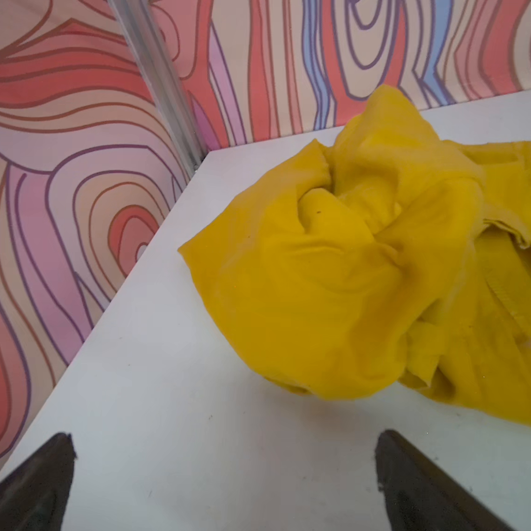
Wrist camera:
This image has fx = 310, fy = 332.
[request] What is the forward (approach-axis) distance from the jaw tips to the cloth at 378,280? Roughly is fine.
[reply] 7 centimeters
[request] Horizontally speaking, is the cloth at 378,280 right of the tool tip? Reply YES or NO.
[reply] YES
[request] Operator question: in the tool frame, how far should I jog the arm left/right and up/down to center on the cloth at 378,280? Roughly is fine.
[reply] right: 7 centimeters, up: 2 centimeters
